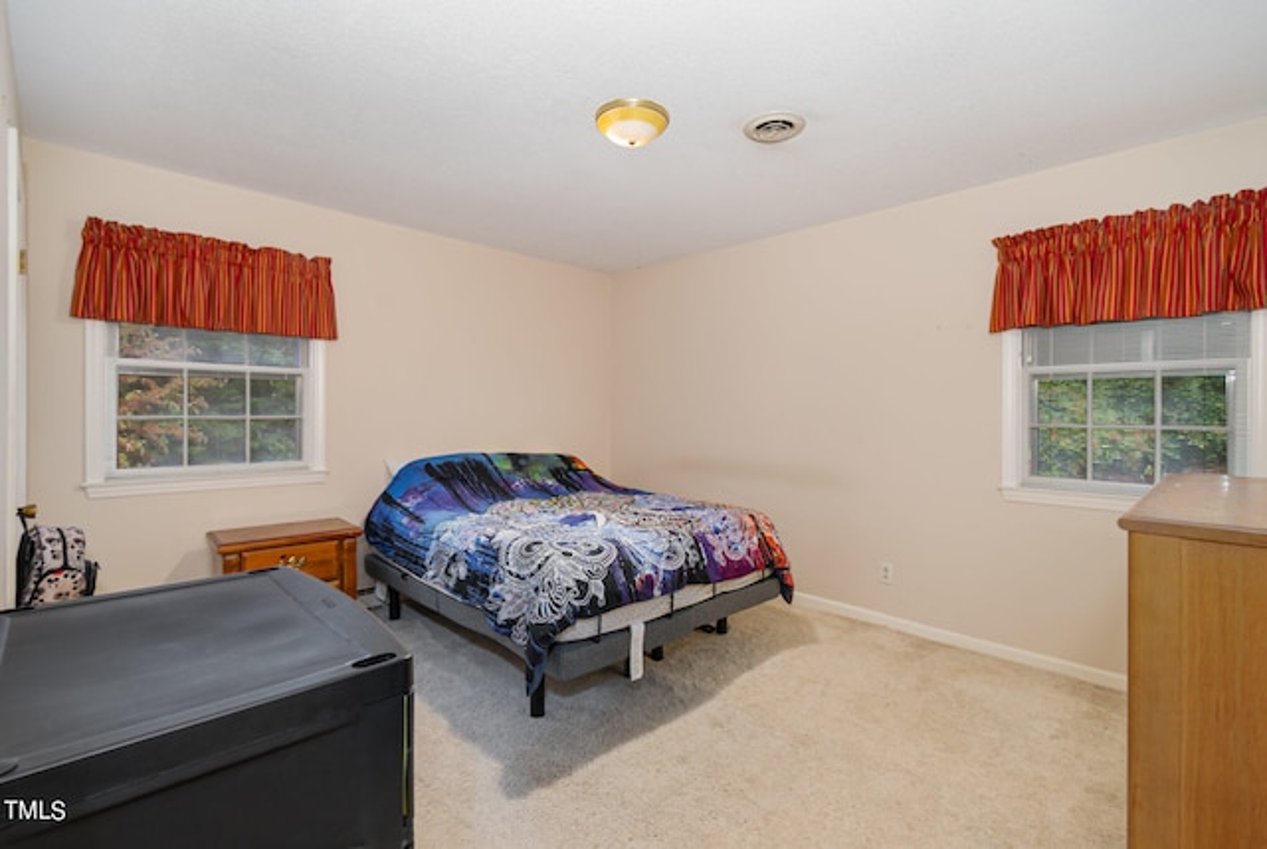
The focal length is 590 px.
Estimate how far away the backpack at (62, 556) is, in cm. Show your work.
Opposite edges: (33, 505), (33, 606)
True span ~ 36.7 cm
Apparent span = 606 - 505 = 101 px
Distance = focal length * true span / apparent span = 590 * 36.7 / 101 = 214.4 cm
